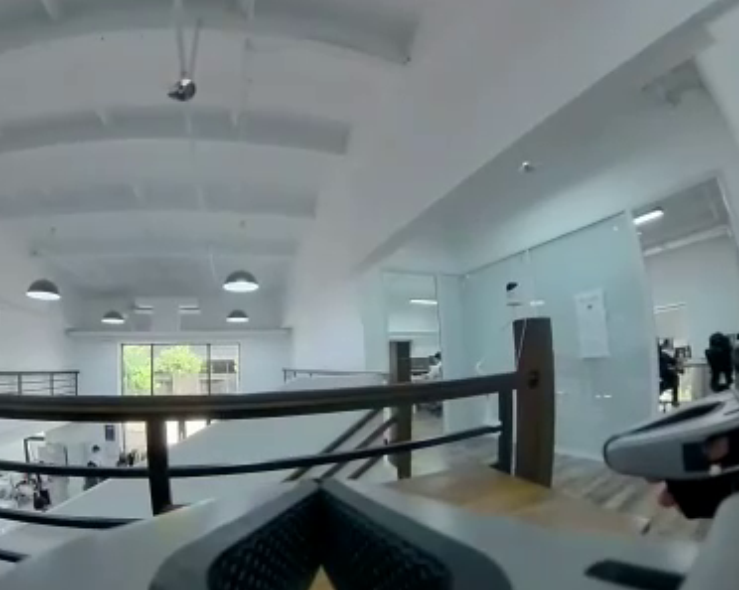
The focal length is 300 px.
What distance separates the spot at pixel <104, 382> from the dark railing at <159, 404> (m)? Leave out the unit. Answer: 6.69
I need to know which of the spot at pixel <104, 382> and the dark railing at <159, 404> is farther from the camera. Answer: spot at pixel <104, 382>
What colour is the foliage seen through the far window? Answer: The foliage is green.
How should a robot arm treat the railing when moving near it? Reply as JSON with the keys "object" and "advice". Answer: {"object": "railing", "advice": "Treat it as a fixed obstacle: move slowly, keep clear of the bars and don't push or pull on them."}
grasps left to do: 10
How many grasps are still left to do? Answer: There are 10 grasps left to do.
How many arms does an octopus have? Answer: An octopus has eight arms.
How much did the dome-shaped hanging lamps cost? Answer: I can't tell what the lamps cost from a photo.
